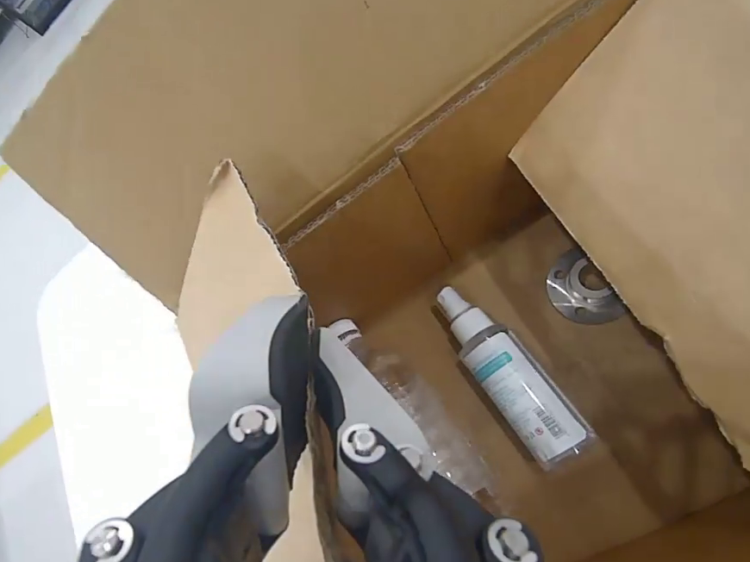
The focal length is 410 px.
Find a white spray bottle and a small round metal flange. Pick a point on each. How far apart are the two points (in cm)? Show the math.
White spray bottle: at (510, 384), depth ≈ 26.7 cm
Small round metal flange: at (584, 290), depth ≈ 28.2 cm
Difference across the image ≈ 8.7 cm
Depth difference = 28.2 − 26.7 = 1.5 cm
Distance = √(difference across the image² + depth difference²) = √(8.7² + 1.5²) = 8.8 cm
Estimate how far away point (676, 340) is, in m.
0.201
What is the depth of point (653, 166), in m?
0.183
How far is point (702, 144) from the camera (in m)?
0.166
